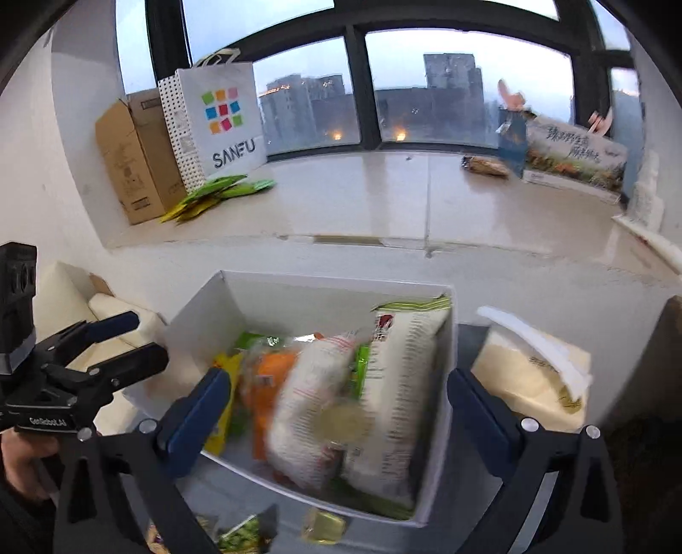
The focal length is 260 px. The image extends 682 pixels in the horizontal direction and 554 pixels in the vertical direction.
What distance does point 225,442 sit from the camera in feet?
0.838

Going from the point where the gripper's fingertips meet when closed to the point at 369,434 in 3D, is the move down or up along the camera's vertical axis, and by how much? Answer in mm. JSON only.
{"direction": "down", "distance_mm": 69}

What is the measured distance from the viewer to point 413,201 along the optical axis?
372 mm

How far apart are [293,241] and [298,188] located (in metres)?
0.216

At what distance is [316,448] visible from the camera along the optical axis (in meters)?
0.194

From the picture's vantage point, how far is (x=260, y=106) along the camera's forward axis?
2.367 ft

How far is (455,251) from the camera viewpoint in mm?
276

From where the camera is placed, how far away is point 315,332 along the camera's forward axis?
0.336 m

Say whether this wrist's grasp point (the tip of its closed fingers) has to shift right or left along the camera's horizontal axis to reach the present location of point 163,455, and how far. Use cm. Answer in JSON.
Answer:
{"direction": "left", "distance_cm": 5.3}

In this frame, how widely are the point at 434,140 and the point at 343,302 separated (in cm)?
66.7

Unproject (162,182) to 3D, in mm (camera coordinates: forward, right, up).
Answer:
(558, -480, 310)

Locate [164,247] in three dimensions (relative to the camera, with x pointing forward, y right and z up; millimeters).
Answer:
(454, -355, 98)

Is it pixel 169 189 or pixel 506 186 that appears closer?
pixel 506 186

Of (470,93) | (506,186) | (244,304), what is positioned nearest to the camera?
(244,304)

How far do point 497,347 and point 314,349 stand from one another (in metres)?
0.175

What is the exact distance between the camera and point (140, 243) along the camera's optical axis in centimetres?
49.4

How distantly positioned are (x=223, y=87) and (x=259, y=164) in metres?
0.314

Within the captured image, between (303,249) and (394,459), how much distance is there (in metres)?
0.272

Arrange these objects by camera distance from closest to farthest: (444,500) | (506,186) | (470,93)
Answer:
1. (444,500)
2. (506,186)
3. (470,93)

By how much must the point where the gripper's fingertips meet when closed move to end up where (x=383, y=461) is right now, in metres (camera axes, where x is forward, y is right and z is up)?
(0.034, 0.034, -0.086)

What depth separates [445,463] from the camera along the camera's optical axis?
0.208m

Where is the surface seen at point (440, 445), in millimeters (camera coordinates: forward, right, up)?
(134, 64, -93)

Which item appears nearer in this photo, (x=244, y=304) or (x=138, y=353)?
(x=138, y=353)

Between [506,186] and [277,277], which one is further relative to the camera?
[506,186]

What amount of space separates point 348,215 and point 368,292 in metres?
0.146

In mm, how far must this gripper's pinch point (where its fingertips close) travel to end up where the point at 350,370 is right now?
112

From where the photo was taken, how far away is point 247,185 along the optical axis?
537 millimetres
